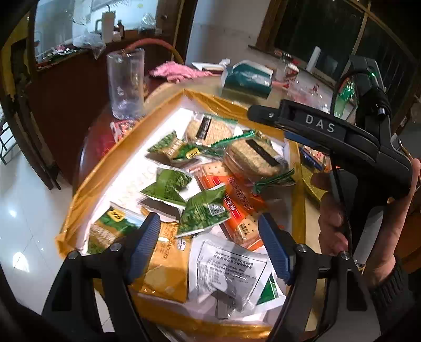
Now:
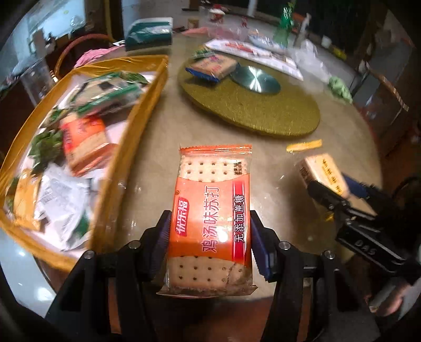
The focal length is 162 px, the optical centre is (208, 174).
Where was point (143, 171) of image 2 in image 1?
hidden
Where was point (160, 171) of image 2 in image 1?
hidden
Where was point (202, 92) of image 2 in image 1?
[307, 175]
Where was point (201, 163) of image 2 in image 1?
hidden
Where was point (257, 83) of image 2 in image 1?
hidden
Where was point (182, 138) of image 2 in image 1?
hidden
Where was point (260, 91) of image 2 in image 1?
hidden
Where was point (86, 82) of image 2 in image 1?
[207, 118]
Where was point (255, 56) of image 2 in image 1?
hidden
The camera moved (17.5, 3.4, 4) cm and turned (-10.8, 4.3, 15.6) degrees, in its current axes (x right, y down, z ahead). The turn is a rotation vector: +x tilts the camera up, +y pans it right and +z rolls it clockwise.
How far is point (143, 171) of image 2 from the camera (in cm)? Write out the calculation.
In image 1: hidden, so can't triangulate
Depth ≈ 19.0 cm
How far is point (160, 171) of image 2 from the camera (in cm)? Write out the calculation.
In image 1: hidden, so can't triangulate
Depth ≈ 19.4 cm
